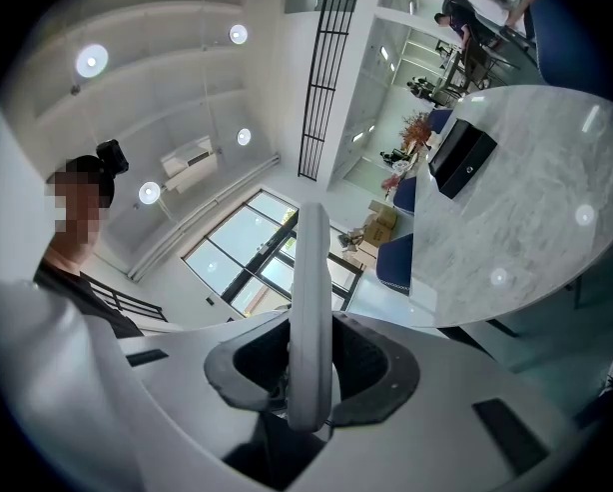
Q: How far is the remote at 313,278 located from the spot at 291,248?
A: 4.00m.
Q: So how far is the spot at 185,175 from the spot at 262,192?
A: 2.44m.
Q: Which of the remote at 313,278 or the spot at 392,211 is the shorter distance from the camera?
A: The remote at 313,278.
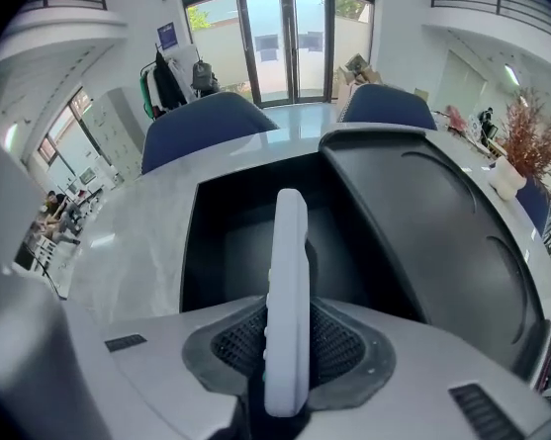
Q: How far is the open black storage box at 225,238 located from the white remote control at 289,273?
A: 0.10m.
Q: So how far is the spot at 257,172 from the spot at 180,132?
A: 0.36m.
Q: Which of the white remote control at 289,273 or the open black storage box at 225,238 is the shorter distance from the camera?
A: The white remote control.
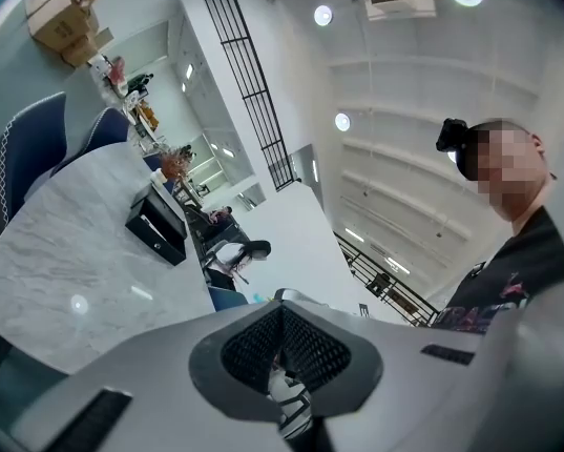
Q: How far is the spot at 313,250 located from the spot at 315,273?
A: 0.51m.
Q: So how far is the spot at 348,251 from the spot at 331,257?
A: 2.40m.
Q: Which of the spot at 315,273 or the spot at 300,132 is the shorter distance from the camera?
A: The spot at 315,273.
